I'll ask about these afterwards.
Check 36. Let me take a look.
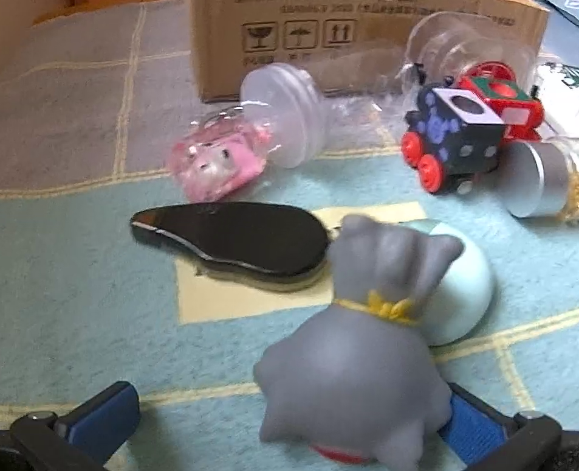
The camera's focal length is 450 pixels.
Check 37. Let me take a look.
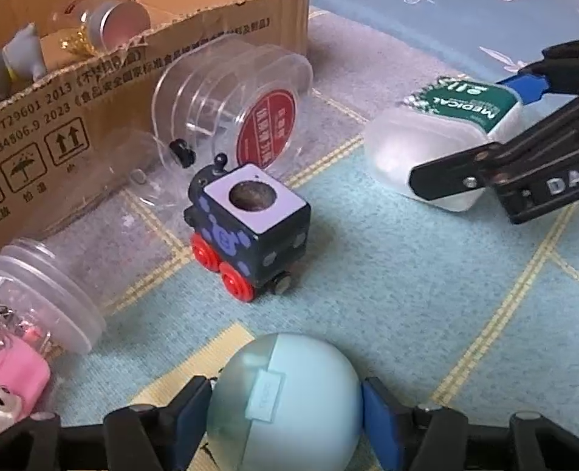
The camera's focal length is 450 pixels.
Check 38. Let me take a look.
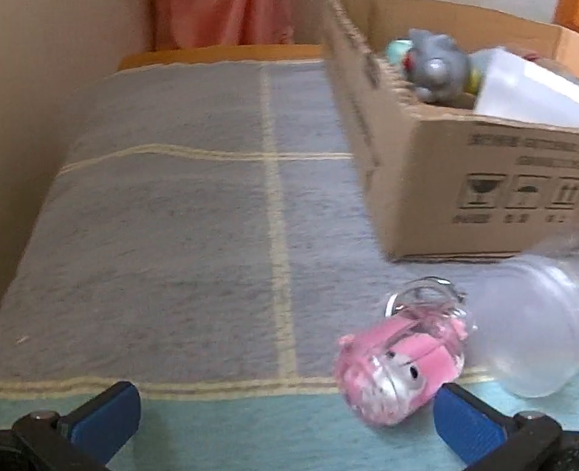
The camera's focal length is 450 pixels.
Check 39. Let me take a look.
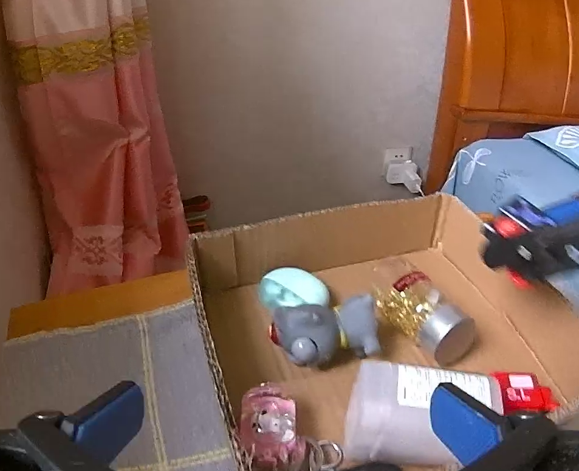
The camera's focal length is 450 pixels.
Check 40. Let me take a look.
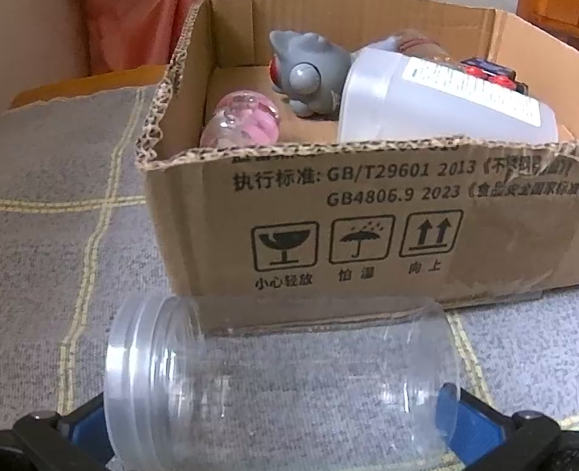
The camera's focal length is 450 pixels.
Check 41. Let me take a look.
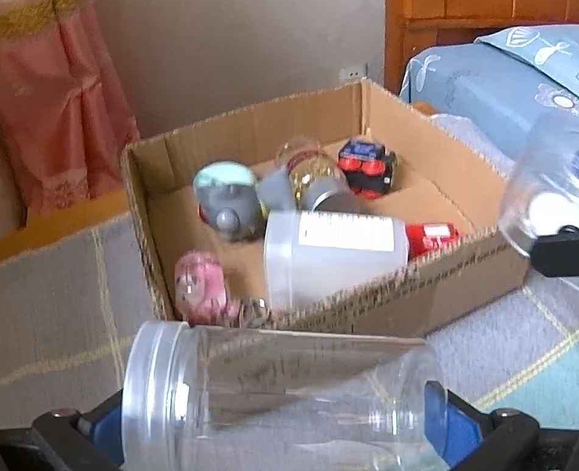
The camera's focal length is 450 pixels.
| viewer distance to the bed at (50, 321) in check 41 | 317 millimeters |
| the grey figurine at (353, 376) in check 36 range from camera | 111 millimeters |
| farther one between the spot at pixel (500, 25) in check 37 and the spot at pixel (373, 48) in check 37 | the spot at pixel (500, 25) in check 37 |
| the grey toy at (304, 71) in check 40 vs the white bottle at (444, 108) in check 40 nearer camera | the white bottle |
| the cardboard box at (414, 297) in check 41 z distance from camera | 247 millimeters |
